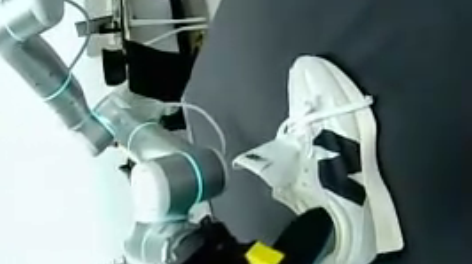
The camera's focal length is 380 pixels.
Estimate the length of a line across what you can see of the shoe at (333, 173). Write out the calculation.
True size ≈ 21.0 cm
Edge pixels: (290, 115), (392, 251)
Size in pixels = sqrt((392 - 290)^2 + (251 - 115)^2) = 170 px
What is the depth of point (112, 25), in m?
3.386
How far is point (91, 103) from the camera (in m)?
3.481
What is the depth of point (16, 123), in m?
3.095
